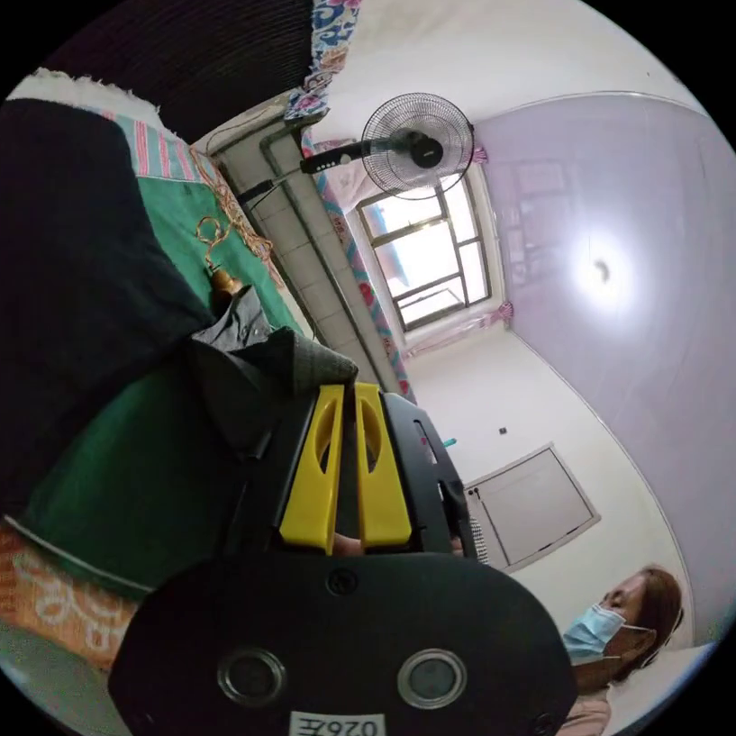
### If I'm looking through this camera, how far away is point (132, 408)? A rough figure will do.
about 15 cm

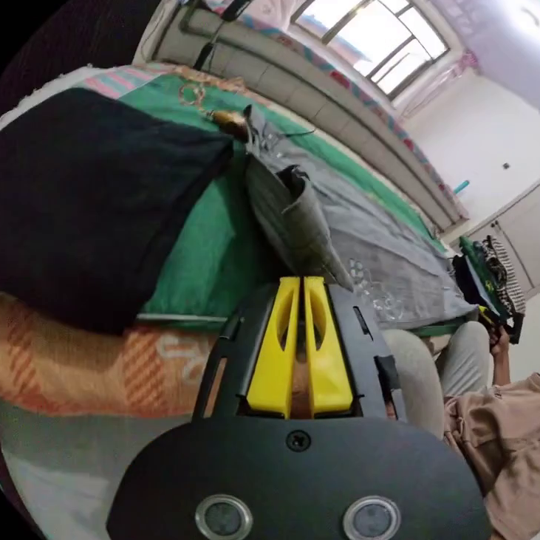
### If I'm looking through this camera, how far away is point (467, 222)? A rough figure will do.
about 197 cm

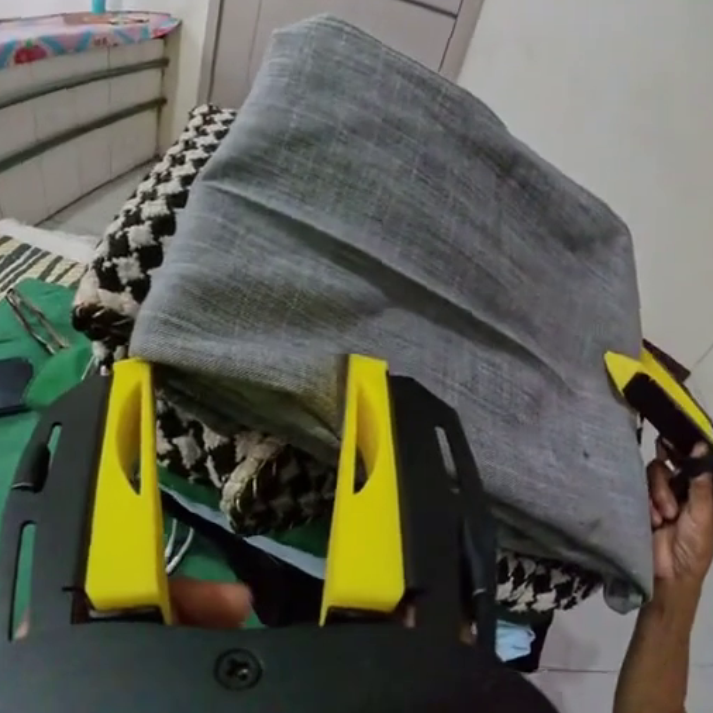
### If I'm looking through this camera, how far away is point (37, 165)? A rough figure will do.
about 104 cm

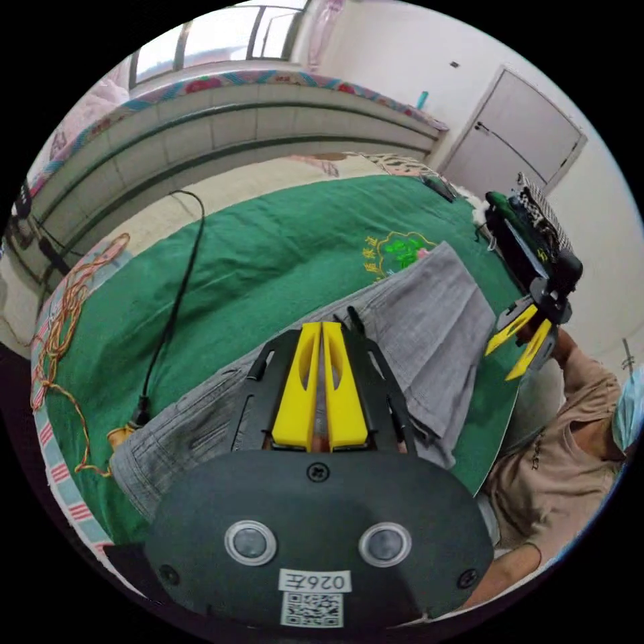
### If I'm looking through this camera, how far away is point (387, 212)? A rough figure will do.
about 42 cm

